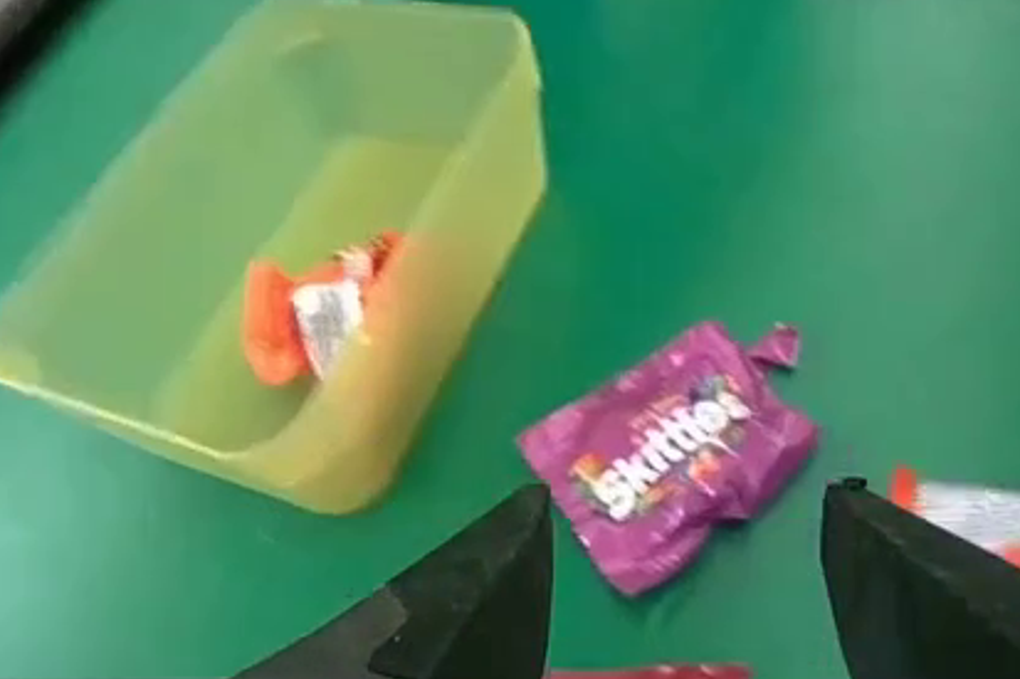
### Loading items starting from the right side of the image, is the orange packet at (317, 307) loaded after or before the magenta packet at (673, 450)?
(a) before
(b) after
(b) after

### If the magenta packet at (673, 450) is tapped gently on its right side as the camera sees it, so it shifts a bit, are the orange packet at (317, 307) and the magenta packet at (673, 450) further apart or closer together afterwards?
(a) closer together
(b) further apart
(a) closer together

